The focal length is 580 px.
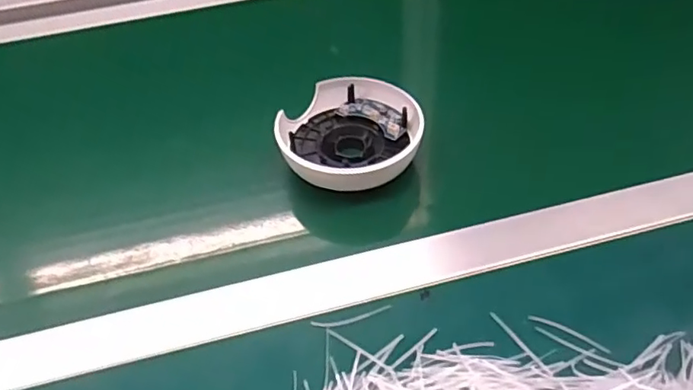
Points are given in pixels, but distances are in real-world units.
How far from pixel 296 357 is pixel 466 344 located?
107 millimetres

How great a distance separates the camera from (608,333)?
366 millimetres

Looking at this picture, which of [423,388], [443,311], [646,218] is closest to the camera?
[423,388]

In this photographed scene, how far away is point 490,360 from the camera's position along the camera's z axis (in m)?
0.352

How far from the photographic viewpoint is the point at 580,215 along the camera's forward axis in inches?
16.90

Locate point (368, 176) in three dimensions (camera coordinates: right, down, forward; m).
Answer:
(0.018, -0.015, 0.458)

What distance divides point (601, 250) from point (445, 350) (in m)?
0.144

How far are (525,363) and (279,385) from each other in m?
0.150

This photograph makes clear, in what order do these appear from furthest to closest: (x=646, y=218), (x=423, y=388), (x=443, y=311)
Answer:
(x=646, y=218) → (x=443, y=311) → (x=423, y=388)

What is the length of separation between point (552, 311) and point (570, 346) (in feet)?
0.088

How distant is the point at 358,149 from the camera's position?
1.589 ft

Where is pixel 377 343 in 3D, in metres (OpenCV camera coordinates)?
(0.020, 0.094, 0.366)

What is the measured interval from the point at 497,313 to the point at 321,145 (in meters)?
0.203

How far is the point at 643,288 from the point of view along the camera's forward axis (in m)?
0.390

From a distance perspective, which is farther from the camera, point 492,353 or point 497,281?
point 497,281

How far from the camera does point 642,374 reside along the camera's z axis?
13.49 inches

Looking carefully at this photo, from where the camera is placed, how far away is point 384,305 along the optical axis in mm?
390

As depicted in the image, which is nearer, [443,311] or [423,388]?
[423,388]

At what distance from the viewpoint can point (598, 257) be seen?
410 mm

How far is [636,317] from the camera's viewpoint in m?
0.373

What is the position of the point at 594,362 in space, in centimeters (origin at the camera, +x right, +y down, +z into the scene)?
(15.0, 10.1, 35.0)

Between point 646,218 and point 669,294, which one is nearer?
point 669,294

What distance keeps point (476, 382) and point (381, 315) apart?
7.4 cm
